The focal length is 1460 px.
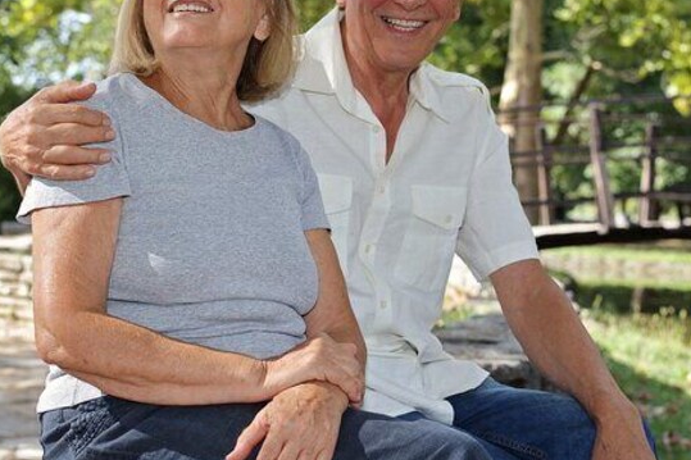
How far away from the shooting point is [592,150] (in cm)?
1359

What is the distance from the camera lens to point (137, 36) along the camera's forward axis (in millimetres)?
2495

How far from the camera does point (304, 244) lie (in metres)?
2.42

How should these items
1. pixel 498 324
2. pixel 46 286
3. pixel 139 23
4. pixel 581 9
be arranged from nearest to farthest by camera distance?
pixel 46 286 < pixel 139 23 < pixel 498 324 < pixel 581 9

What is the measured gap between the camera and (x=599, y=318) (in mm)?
12199

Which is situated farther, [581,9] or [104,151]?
[581,9]

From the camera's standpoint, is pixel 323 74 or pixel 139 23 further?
pixel 323 74

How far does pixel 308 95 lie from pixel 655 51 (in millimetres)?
14569

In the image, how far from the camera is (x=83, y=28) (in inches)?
965

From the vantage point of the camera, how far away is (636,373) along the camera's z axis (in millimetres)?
9059

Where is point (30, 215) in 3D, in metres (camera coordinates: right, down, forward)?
(-0.48, -0.02, 2.25)

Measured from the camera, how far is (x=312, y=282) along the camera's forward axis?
7.96 feet

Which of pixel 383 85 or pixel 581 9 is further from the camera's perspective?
pixel 581 9

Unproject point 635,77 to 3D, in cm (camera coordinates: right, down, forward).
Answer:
(366, -193, 1837)

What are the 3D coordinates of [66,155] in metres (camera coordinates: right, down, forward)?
(-0.42, -0.11, 2.18)

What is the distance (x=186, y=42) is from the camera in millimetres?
2431

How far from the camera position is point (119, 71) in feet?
8.04

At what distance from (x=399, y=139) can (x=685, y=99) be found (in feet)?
35.8

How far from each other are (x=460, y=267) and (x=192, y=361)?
728 cm

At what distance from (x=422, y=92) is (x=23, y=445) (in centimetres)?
364

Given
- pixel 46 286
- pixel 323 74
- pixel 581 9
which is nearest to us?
pixel 46 286

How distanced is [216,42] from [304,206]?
0.32 meters

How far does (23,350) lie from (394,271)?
6787 mm
